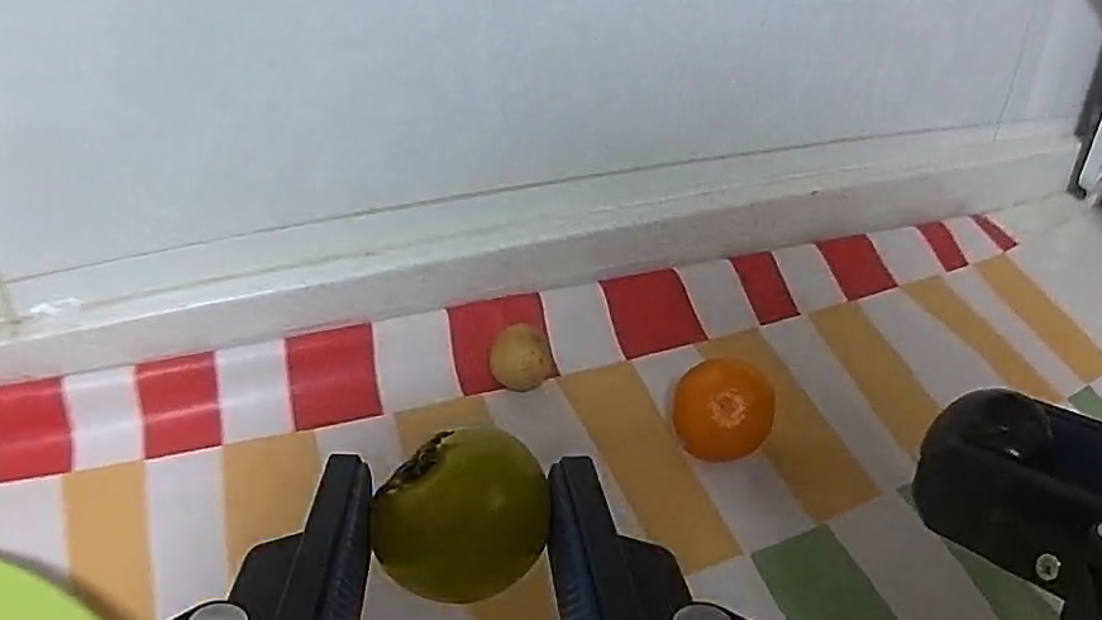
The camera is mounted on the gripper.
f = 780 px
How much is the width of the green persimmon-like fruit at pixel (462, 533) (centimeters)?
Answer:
3.0 cm
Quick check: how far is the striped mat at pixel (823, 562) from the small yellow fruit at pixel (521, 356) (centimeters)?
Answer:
14.7 cm
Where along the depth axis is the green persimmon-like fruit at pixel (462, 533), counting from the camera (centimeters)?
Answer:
11.2 cm
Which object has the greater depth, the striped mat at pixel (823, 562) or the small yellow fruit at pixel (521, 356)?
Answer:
the small yellow fruit
